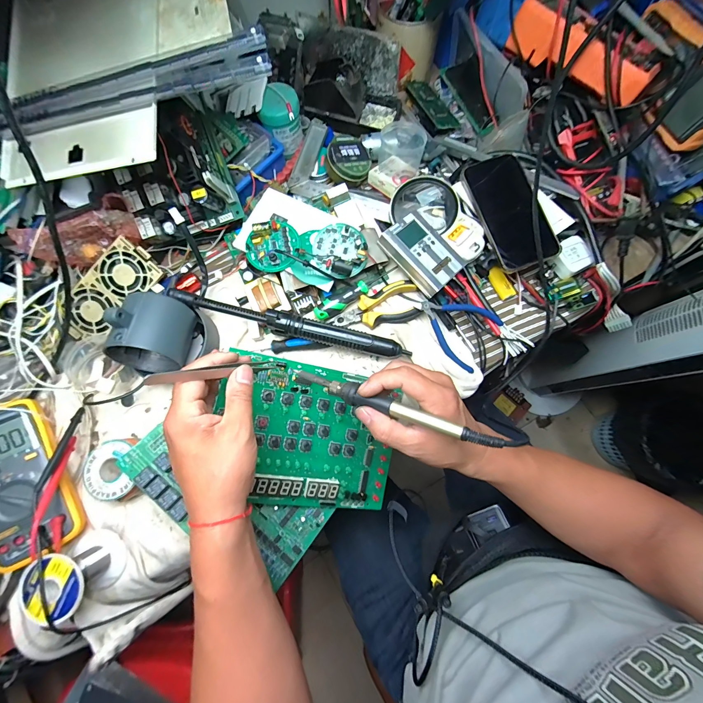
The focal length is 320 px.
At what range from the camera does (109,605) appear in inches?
14.52

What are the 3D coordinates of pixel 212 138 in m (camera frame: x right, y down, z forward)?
(-0.180, -0.274, 0.407)

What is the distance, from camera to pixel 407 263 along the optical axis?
16.01 inches

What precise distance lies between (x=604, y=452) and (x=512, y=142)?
3.267ft

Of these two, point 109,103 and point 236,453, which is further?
point 109,103

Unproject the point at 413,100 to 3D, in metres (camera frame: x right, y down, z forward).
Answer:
(0.099, -0.397, 0.500)

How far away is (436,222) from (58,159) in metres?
0.448

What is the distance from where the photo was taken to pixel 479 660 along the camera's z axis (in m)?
0.287

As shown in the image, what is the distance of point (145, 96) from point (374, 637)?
700 millimetres

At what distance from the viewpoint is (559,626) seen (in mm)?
278

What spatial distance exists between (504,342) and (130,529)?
53.2 cm

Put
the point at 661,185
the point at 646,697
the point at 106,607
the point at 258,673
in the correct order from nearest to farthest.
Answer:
the point at 646,697 → the point at 258,673 → the point at 106,607 → the point at 661,185

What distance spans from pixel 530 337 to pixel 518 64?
1.168 ft

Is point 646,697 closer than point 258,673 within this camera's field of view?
Yes

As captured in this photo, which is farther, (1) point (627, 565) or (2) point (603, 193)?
(2) point (603, 193)

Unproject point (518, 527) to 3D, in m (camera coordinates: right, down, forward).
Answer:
(0.203, 0.214, 0.384)

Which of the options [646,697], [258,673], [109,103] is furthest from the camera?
[109,103]

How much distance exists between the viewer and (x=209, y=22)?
304 millimetres

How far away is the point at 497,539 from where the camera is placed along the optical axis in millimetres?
377

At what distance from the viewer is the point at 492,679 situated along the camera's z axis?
270mm

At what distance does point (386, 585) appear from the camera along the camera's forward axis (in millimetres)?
461

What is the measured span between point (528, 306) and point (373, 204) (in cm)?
27.0

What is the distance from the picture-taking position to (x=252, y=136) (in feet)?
1.508
